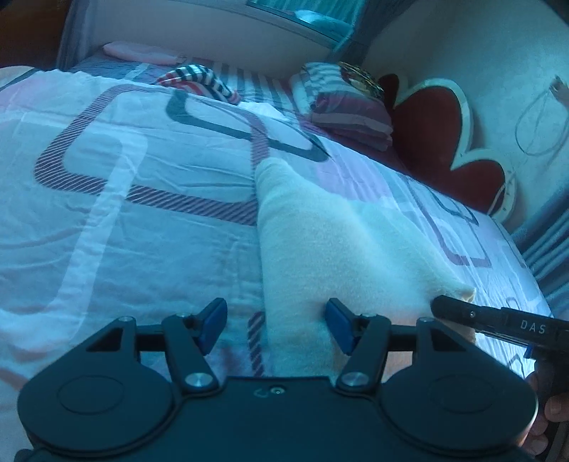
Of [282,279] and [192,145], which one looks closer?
[282,279]

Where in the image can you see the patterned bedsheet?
[142,213]

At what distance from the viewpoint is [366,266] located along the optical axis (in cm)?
17.8

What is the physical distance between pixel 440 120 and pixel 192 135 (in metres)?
1.451

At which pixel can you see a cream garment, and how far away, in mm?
(320, 242), 182 mm

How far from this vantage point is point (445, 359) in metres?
0.061

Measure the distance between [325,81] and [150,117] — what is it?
1310mm

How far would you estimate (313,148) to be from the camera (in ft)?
1.314

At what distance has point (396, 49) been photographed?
1470mm

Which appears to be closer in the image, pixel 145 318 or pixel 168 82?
pixel 145 318

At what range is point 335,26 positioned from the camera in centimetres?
161.1

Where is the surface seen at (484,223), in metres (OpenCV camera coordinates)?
(0.664, -0.057, 0.663)

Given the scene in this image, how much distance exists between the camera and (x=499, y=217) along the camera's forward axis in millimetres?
848

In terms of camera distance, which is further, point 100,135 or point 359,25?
point 359,25

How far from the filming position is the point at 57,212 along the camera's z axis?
0.156 metres

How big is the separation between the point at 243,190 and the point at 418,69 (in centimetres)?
189.6

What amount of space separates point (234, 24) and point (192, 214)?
1806 mm

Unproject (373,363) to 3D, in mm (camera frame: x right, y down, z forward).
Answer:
(27, 35, 67)

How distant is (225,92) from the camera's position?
2.498ft

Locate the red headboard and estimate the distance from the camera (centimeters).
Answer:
(437,139), 119.9 centimeters
